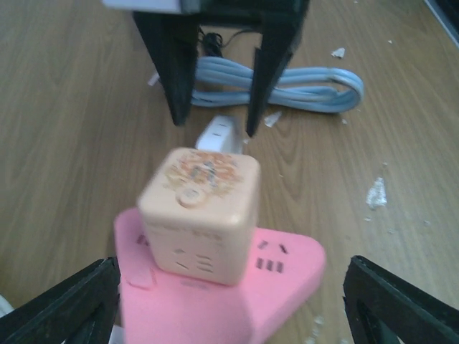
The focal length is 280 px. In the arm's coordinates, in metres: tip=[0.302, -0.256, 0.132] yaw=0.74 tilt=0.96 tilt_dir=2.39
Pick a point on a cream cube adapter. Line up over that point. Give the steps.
Cream cube adapter: pixel (198, 204)
Spot straight below the gripper: (246, 299)
Error right in the picture ≈ -0.019 m
Error up in the picture ≈ 0.039 m
Picture right, in the arm's axes = (cos(yaw), sin(yaw)) = (cos(0.74), sin(0.74)) = (0.738, 0.674)
Picture up, in the arm's axes = (-sin(yaw), cos(yaw)) = (-0.674, 0.738)
Move = error right × picture right + error up × picture up = -0.019 × (0.738, 0.674) + 0.039 × (-0.674, 0.738) = (-0.040, 0.016) m
Target = tip + move = (0.302, -0.256) + (-0.040, 0.016) = (0.262, -0.240) m
Distance to move = √((-0.040)² + 0.016²) = 0.043 m
Lined up before the move (within 0.02 m)? 0.043 ≥ 0.02, so no
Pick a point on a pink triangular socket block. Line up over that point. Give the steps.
Pink triangular socket block: pixel (168, 308)
Spot straight below the gripper: (246, 299)
Error right in the picture ≈ -0.045 m
Error up in the picture ≈ -0.005 m
Picture right, in the arm's axes = (cos(yaw), sin(yaw)) = (cos(0.74), sin(0.74)) = (0.738, 0.674)
Picture up, in the arm's axes = (-sin(yaw), cos(yaw)) = (-0.674, 0.738)
Move = error right × picture right + error up × picture up = -0.045 × (0.738, 0.674) + (-0.005) × (-0.674, 0.738) = (-0.030, -0.034) m
Target = tip + move = (0.302, -0.256) + (-0.030, -0.034) = (0.272, -0.290) m
Distance to move = √((-0.030)² + (-0.034)²) = 0.045 m
Lined up before the move (within 0.02 m)? 0.045 ≥ 0.02, so no
